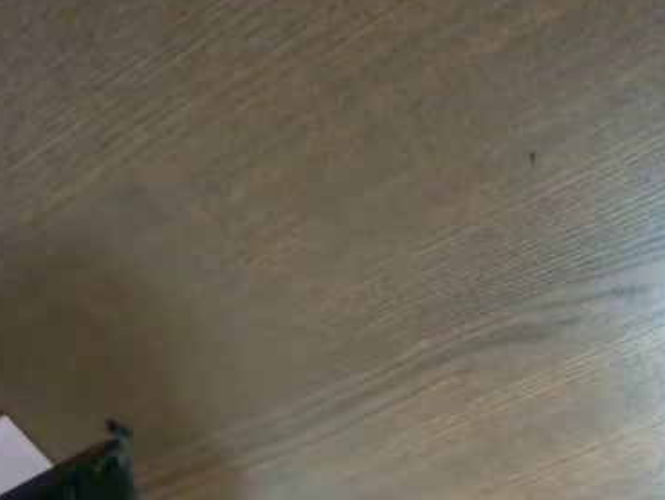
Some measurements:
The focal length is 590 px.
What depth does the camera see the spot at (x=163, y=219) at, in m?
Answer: Looks like 0.305 metres.
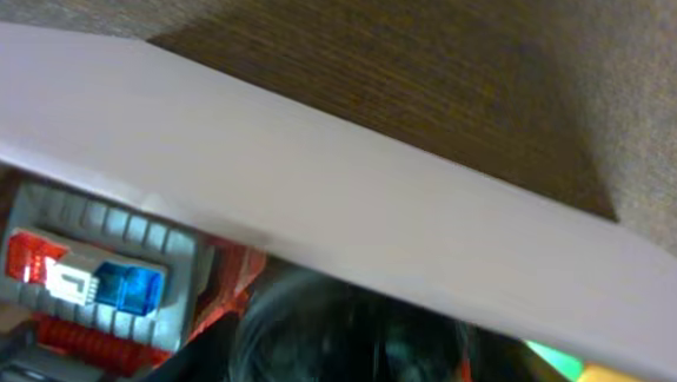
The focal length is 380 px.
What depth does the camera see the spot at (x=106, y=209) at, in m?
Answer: Looks like 0.081 metres.
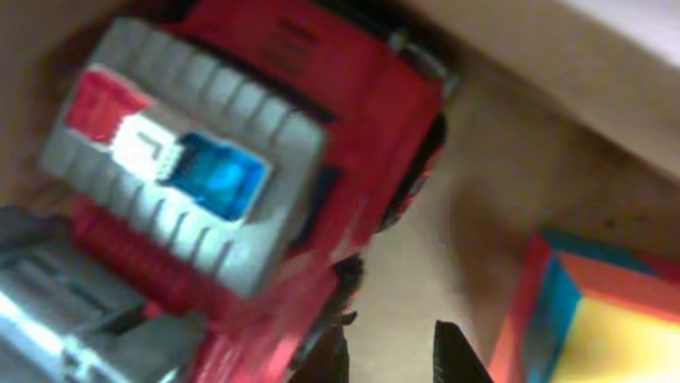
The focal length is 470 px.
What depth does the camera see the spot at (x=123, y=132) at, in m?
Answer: Looks like 0.069 metres.
